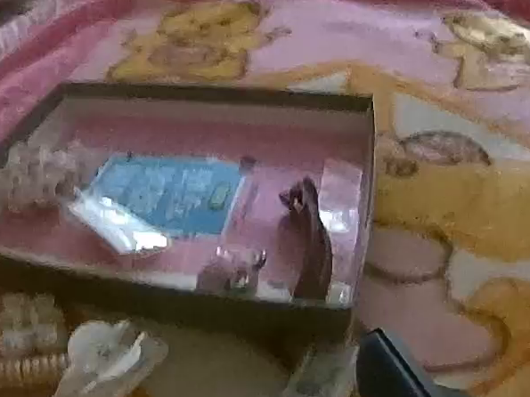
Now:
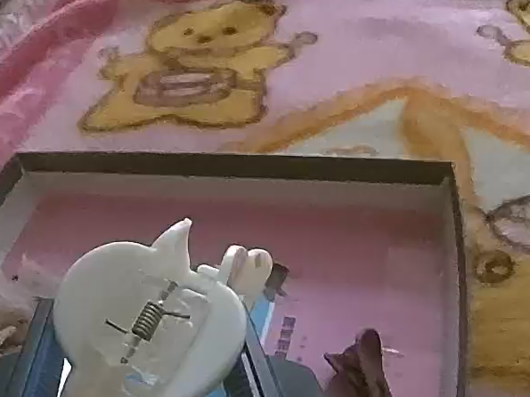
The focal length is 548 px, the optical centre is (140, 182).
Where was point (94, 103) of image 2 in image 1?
[117, 62]
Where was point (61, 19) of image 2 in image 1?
[91, 4]
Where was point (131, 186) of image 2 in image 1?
[146, 108]
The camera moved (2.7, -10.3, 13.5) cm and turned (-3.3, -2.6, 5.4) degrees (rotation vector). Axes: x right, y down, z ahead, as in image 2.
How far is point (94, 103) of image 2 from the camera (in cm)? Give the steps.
Same point in image 1: (117, 62)
Lens distortion: small
With the camera's turn undone = (117, 62) rotated by (3.3, 2.6, -5.4) degrees = (129, 30)
Parallax in y = 30 - 103 = -73 px
Pixels from centre = 30 - 182 = -152 px
Depth = (focal length · move down - pixels from centre · move ahead) / parallax = (548 · (-10.3) - (-152) · 13.5) / (-73) = (-5644.4 - (-2052)) / (-73) = -3592.4 / (-73) = 49.2 cm
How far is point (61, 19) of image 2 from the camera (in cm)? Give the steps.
Same point in image 1: (91, 4)
Lens distortion: too large to triangulate
Depth by eye ≈ 59.7 cm
